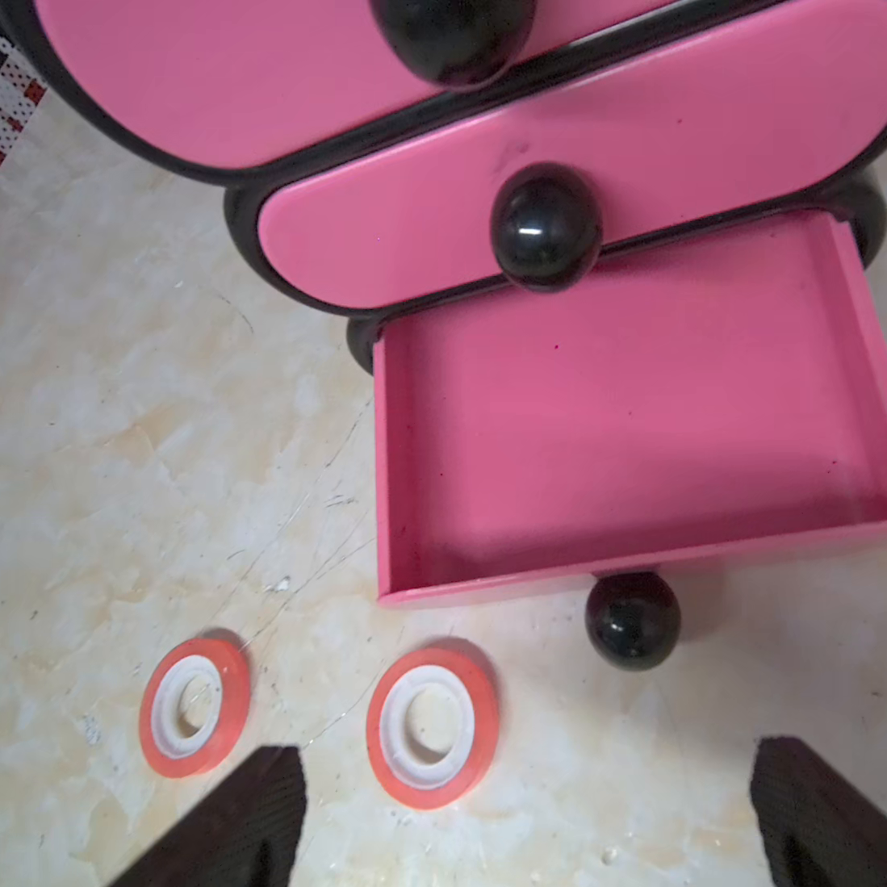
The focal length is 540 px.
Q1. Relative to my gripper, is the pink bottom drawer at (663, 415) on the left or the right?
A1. Hmm, right.

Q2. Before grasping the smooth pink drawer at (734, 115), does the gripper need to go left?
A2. no

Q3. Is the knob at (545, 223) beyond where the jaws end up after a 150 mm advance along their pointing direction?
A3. no

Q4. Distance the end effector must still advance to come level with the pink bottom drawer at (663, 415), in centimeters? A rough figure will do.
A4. About 14 cm along the axis.

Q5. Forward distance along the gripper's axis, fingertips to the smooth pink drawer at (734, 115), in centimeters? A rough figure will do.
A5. Something like 10 cm.

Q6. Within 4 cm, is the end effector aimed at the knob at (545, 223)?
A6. no

